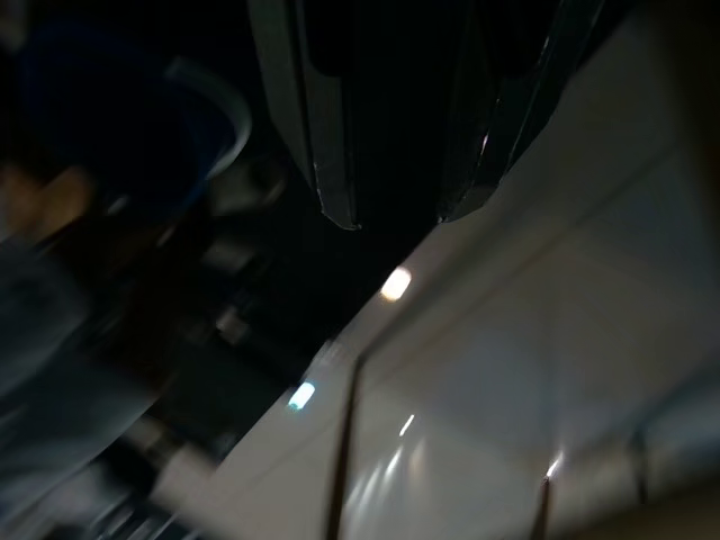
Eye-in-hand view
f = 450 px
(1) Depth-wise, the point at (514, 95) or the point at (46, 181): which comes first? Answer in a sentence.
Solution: The point at (514, 95) is closest.
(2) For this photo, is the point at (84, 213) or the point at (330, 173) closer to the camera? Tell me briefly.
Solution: The point at (330, 173), I think.
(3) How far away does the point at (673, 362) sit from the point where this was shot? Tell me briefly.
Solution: Depth: 88.8 cm.
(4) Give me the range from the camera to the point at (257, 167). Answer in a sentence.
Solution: Its depth is about 91.7 cm.
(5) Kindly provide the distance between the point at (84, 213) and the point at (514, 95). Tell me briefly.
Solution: roughly 96.7 cm
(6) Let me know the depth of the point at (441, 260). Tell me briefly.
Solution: 92.3 cm.
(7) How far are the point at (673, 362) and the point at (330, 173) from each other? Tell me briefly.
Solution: approx 104.1 cm
